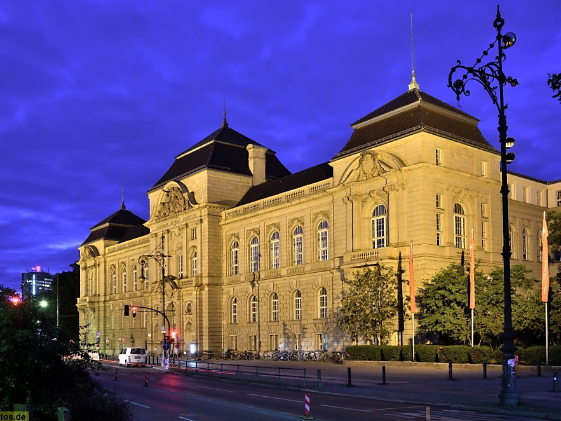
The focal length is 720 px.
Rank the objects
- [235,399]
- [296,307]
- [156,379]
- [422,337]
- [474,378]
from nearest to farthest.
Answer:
[235,399]
[474,378]
[156,379]
[422,337]
[296,307]

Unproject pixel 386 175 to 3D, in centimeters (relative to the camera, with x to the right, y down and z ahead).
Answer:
(828, -270, 5576)

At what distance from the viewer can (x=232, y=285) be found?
76.6 metres

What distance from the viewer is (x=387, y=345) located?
50.0 m

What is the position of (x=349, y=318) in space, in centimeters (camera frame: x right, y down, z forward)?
(518, 806, 5348)

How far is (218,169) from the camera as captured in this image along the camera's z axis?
7782cm

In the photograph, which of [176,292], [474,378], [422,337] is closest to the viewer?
[474,378]

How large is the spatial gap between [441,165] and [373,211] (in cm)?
673

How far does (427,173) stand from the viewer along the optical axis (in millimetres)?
53733

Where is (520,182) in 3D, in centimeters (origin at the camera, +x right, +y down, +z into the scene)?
(2418, -285, 7182)

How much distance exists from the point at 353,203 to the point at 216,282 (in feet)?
78.6

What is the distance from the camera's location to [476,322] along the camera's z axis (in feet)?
153

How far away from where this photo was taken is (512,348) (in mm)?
22380

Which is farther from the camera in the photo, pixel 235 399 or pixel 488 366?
pixel 488 366

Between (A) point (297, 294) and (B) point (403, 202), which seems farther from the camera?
(A) point (297, 294)

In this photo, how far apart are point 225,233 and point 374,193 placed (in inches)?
1001

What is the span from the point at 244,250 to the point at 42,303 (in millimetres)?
60546

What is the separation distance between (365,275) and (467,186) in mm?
11795

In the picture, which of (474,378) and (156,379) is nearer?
(474,378)

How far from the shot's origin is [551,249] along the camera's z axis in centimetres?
6400

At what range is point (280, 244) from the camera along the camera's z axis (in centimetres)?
7007

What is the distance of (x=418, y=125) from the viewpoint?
2134 inches

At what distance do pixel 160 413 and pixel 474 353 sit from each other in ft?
86.4
